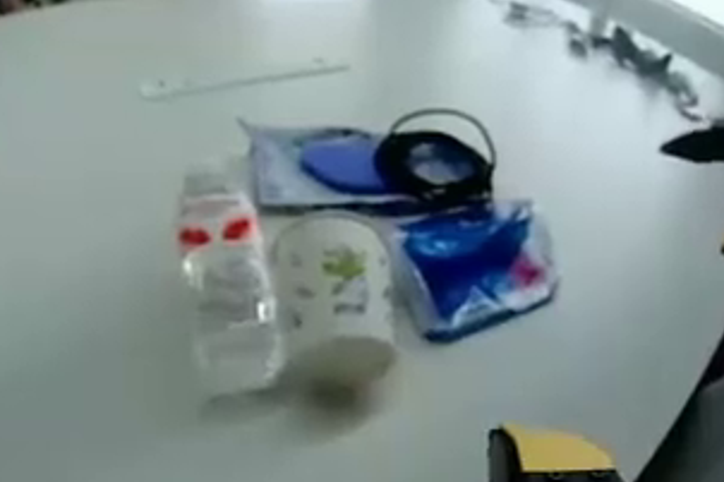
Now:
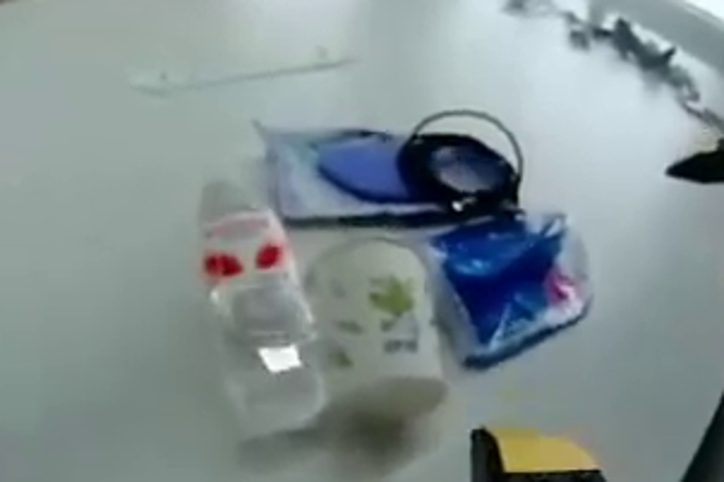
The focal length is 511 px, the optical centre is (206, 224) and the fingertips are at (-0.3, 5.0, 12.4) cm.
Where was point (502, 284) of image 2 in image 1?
[467, 266]
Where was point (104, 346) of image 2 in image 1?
[87, 318]
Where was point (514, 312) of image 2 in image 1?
[478, 293]
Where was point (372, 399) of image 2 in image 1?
[326, 360]
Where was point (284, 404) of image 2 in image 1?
[242, 360]
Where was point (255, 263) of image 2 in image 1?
[221, 235]
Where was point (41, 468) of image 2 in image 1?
[23, 428]
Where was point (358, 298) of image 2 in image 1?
[312, 267]
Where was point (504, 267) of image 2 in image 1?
[469, 250]
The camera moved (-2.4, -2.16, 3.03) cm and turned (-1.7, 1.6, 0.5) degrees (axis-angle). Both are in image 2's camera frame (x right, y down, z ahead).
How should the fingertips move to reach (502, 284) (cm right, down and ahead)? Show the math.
Same point in image 1: (467, 266)
Lens distortion: too large to triangulate
Estimated depth: about 29.4 cm
Right of the camera: about 19.5 cm
Down from the camera: about 3.9 cm
From the fingertips = (right, down, depth) - fingertips = (19.5, 3.9, 29.4) - (-0.3, 5.0, 12.4) = (19.8, -1.1, 17.0) cm
Between the fingers? no
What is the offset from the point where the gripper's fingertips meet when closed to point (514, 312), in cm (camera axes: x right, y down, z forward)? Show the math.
Same point in image 1: (478, 293)
Lens distortion: too large to triangulate
Estimated depth: about 28.6 cm
Right of the camera: about 20.1 cm
Down from the camera: about 5.8 cm
From the fingertips = (right, down, depth) - fingertips = (20.1, 5.8, 28.6) - (-0.3, 5.0, 12.4) = (20.4, 0.8, 16.2) cm
Between the fingers? no
